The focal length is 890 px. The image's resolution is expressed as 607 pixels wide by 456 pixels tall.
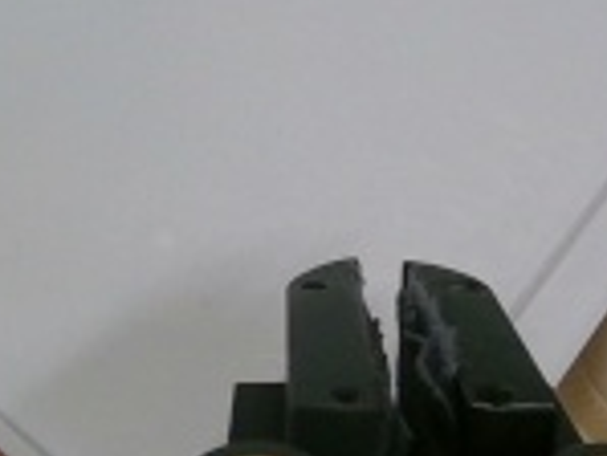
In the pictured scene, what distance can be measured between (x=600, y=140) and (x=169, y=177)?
0.212 ft

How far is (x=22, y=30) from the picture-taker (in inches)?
5.10

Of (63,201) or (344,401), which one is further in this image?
(63,201)

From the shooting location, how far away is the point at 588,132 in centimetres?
13.6

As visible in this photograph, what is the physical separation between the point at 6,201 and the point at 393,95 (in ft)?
0.188

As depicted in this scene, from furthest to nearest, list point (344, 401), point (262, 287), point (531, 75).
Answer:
point (531, 75) > point (262, 287) > point (344, 401)

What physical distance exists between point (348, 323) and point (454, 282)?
0.046ft

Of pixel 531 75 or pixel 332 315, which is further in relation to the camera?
pixel 531 75

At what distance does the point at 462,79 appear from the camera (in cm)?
13.7

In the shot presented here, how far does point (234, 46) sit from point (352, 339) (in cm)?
6.3

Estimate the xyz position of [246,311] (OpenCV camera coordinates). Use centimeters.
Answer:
(-0.7, 1.1, 11.5)

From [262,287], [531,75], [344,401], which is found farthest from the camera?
[531,75]

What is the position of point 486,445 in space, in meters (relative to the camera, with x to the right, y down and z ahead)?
(0.016, 0.019, 0.076)

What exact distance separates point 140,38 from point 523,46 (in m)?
0.059

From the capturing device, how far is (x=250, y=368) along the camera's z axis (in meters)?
0.109

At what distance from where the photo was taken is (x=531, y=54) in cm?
14.1

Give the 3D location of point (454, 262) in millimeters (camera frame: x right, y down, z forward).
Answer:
(21, 5, 122)

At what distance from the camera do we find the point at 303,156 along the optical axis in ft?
0.417

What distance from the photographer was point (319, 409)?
7.5cm

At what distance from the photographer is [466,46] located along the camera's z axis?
0.140 m

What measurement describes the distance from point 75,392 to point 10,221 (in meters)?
0.025

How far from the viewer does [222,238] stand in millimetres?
119

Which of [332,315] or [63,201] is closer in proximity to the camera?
[332,315]
